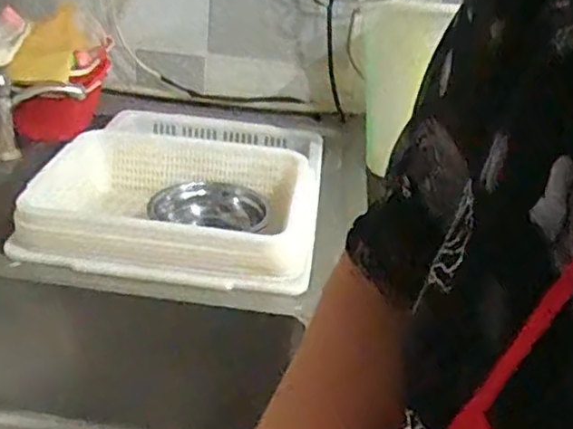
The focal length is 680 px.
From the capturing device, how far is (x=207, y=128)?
4.308 feet

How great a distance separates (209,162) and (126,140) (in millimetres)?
143

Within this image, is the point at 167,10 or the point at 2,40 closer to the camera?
the point at 2,40

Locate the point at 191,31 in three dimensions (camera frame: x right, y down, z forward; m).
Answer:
(-0.200, -0.388, 1.428)

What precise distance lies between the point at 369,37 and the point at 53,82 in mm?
566

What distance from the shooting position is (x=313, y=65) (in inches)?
53.87

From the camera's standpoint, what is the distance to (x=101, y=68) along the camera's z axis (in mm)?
1205

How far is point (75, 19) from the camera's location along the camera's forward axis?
1.252 m

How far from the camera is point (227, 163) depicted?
1.099 metres

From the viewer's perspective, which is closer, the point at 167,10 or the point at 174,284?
the point at 174,284

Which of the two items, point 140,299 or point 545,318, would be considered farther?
point 140,299

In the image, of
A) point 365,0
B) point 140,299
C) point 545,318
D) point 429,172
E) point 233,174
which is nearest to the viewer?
point 545,318

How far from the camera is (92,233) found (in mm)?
882

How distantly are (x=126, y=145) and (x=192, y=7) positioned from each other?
439 millimetres

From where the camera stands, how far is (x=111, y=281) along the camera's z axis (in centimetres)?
86.3

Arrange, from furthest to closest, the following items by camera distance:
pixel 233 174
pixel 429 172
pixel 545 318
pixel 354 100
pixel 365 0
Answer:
1. pixel 354 100
2. pixel 365 0
3. pixel 233 174
4. pixel 429 172
5. pixel 545 318

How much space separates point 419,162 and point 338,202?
2.960ft

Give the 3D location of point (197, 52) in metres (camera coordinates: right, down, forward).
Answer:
(-0.192, -0.347, 1.448)

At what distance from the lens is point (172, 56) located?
1.423 meters

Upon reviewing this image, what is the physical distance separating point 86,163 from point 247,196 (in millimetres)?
255

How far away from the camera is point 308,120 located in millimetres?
1352

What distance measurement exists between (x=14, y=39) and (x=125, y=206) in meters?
0.363

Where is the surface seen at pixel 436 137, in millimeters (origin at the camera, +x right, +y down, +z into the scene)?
(74, -38, 334)
